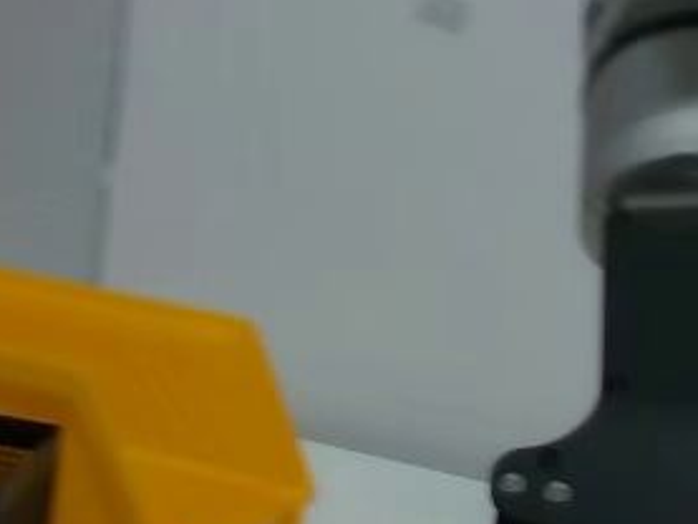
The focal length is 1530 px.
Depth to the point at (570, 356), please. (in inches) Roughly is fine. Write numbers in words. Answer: Thirty-seven inches.
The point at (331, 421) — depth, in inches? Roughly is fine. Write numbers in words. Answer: Thirty-eight inches.
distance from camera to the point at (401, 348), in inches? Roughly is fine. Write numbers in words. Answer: Thirty-eight inches.
